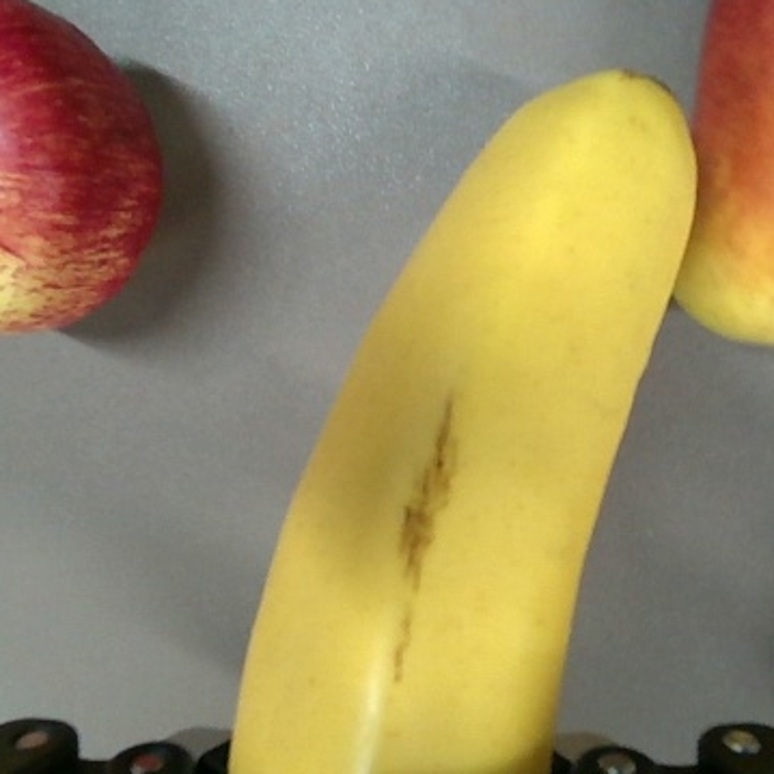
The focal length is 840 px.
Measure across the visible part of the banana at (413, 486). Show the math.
Actual size: about 4.4 cm
Opposite edges: (309, 460), (591, 531)
Size in the image = sqrt((591 - 309)^2 + (531 - 460)^2) = 291 px
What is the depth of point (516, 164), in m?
0.14
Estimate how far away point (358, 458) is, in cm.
11.9
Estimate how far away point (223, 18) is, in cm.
20.3
